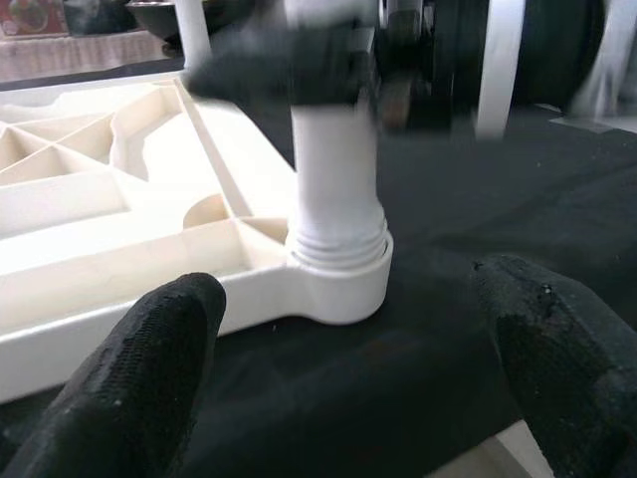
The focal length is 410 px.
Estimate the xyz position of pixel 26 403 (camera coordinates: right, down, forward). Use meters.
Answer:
(-0.127, 0.071, 0.175)

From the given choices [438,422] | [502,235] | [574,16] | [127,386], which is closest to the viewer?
[127,386]

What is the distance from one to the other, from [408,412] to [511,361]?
0.119 metres

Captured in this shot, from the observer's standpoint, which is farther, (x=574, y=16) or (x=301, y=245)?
(x=301, y=245)

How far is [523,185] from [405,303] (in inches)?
7.17

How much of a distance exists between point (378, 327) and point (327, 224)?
5.9cm

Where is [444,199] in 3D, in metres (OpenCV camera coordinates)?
(0.095, -0.031, 0.312)

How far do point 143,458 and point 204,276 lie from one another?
43 millimetres

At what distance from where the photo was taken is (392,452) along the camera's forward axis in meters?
0.188

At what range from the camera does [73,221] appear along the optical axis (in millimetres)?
296

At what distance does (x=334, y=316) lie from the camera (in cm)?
20.1

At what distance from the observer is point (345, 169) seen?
172 mm

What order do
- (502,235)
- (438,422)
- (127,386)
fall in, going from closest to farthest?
1. (127,386)
2. (438,422)
3. (502,235)

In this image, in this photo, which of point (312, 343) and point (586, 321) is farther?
point (312, 343)

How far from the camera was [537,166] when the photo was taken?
0.356 meters

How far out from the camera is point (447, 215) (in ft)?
0.960

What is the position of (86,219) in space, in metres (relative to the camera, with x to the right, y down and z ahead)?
(-0.173, -0.015, 0.297)

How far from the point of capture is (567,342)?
0.065 m

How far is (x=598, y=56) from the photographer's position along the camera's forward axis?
11.5 centimetres

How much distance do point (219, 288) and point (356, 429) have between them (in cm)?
11.3

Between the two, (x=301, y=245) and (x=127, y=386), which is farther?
(x=301, y=245)

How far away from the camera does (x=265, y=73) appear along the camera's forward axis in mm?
125

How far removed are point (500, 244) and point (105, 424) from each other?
252mm
